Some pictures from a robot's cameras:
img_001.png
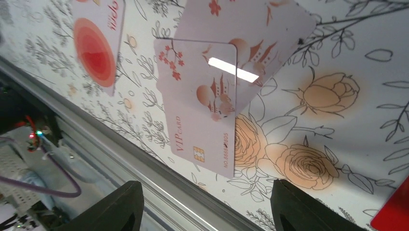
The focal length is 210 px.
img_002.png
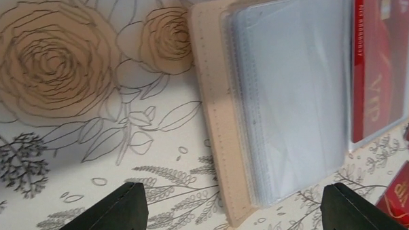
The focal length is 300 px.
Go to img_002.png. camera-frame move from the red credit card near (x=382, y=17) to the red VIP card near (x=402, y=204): 2.3 inches to the right, 5.3 inches down and 3.2 inches forward
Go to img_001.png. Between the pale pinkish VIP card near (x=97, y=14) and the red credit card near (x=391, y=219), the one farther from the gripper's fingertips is the pale pinkish VIP card.
